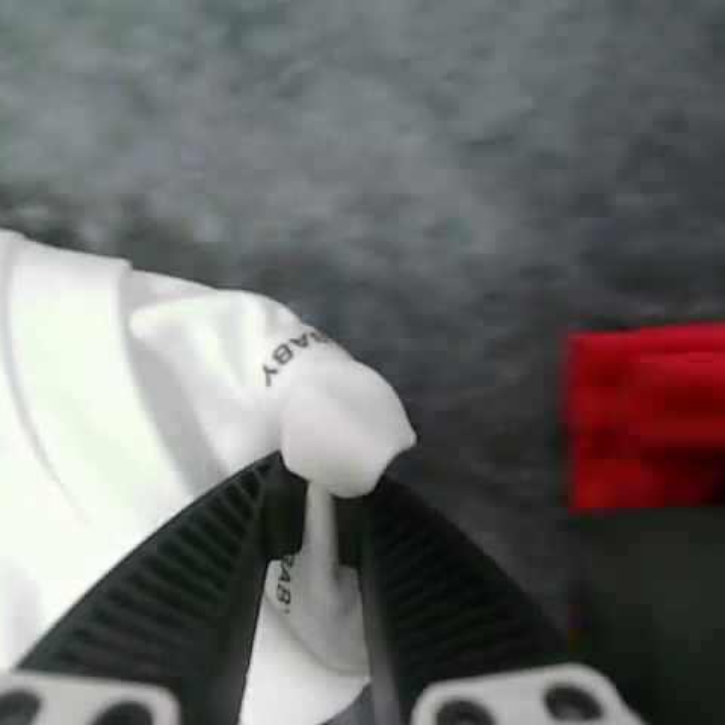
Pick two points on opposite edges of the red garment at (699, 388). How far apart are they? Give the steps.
Physical size ≈ 2.8 cm
Opposite edges: (693, 326), (710, 494)
Apparent size = sqrt((710 - 693)^2 + (494 - 326)^2) = 169 px
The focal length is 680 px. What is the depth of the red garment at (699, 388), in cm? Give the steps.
Distance from the camera = focal length * physical size / apparent size = 680 * 2.8 / 169 = 11.3 cm
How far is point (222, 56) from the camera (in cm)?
12.3
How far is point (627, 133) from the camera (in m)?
0.131
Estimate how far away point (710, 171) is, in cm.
13.4
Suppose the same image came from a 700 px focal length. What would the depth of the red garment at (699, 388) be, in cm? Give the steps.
Distance from the camera = focal length * physical size / apparent size = 700 * 2.8 / 169 = 11.6 cm
